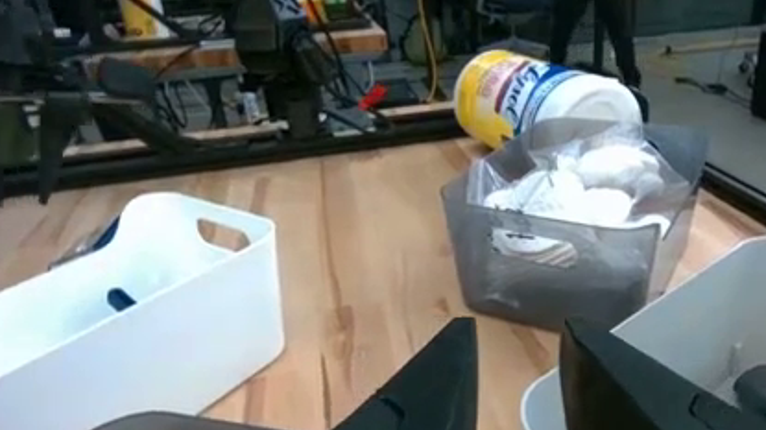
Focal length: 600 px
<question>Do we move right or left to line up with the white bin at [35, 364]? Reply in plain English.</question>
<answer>To center on the white bin at [35, 364], the arm must translate left.</answer>
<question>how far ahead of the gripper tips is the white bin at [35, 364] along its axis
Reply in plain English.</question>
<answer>Only counting the approach direction, the white bin at [35, 364] is forward of the fingertip plane by 11.8 cm.</answer>
